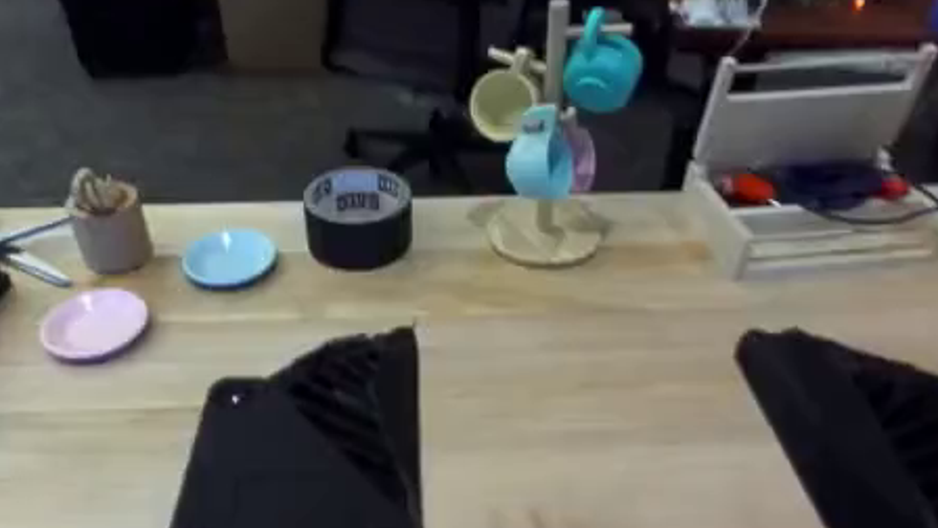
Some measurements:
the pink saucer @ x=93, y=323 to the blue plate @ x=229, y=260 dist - 12.3 cm.
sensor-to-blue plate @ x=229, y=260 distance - 66.3 cm.
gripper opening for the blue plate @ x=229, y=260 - 8.0 cm.
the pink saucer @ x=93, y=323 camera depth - 60.0 cm.
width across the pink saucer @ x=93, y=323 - 8.1 cm.
